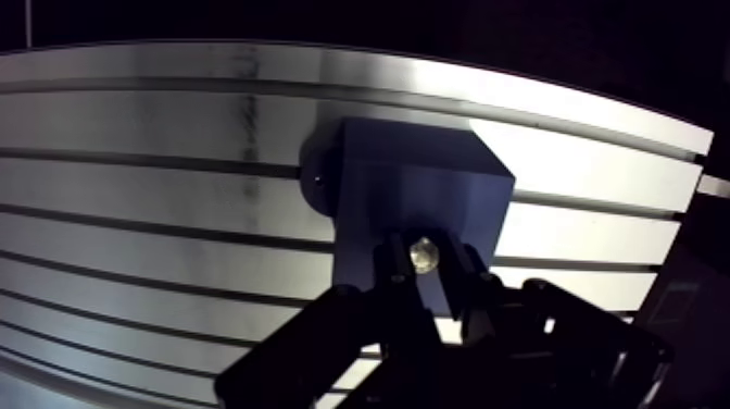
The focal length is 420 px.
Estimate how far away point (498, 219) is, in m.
0.179
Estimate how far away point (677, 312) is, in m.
1.637
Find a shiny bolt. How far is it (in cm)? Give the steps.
Pixel: (424, 250)
Edges: (418, 241), (431, 270)
Size in the image = √((431 − 418)² + (270 − 241)²) = 32 px
True size ≈ 1.4 cm
Depth = focal length × true size ÷ size in the image = 420 × 1.4 ÷ 32 = 18.4 cm
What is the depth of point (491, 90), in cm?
22.0
